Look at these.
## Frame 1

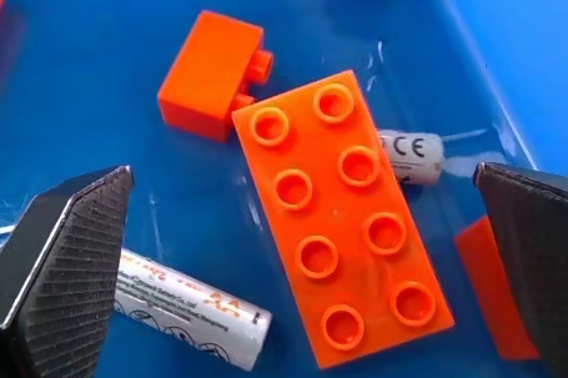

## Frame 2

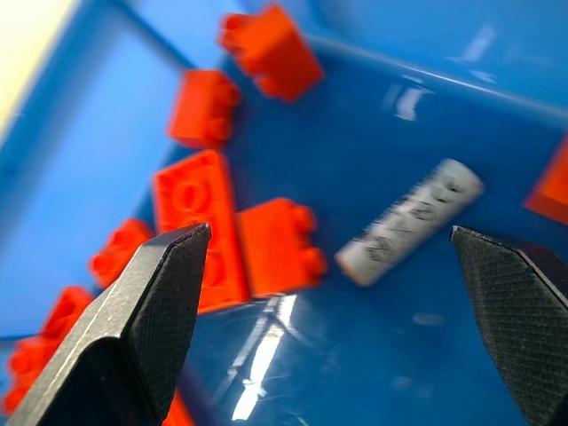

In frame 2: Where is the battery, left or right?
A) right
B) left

A

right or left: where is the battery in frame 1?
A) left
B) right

A

